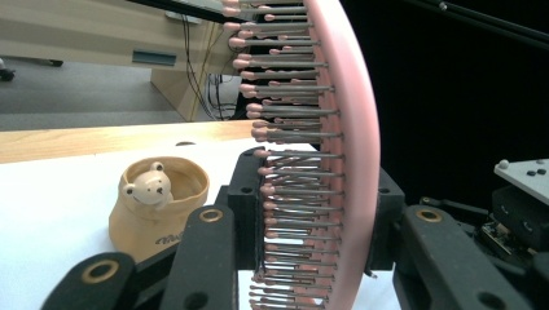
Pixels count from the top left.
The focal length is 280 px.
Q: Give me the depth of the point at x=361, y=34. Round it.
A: 126 centimetres.
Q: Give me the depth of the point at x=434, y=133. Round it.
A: 105 centimetres.
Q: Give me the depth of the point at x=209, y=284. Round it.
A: 5 centimetres.
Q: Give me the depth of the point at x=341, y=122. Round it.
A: 7 centimetres.
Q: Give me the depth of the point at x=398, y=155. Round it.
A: 118 centimetres.
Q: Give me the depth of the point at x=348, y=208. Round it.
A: 8 centimetres.
